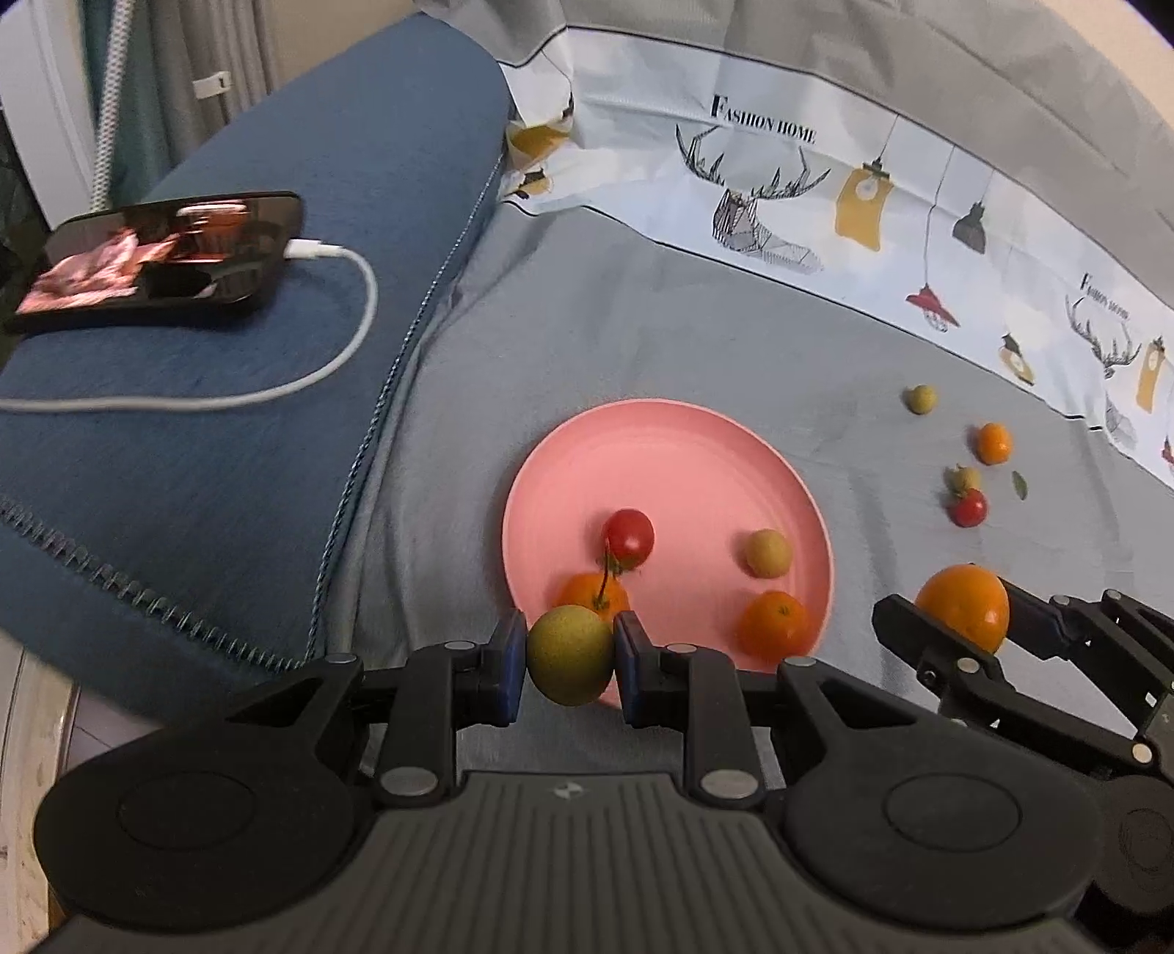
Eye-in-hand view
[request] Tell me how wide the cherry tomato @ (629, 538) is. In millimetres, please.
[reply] About 29 millimetres
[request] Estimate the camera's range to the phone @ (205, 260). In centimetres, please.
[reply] About 17.4 centimetres
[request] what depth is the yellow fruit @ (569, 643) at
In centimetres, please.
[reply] About 12.8 centimetres
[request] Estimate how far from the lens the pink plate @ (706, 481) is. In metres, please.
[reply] About 0.345 metres
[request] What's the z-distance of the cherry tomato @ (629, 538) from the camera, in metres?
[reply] About 0.299 metres
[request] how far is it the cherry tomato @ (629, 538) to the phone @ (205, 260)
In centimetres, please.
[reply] About 25.4 centimetres
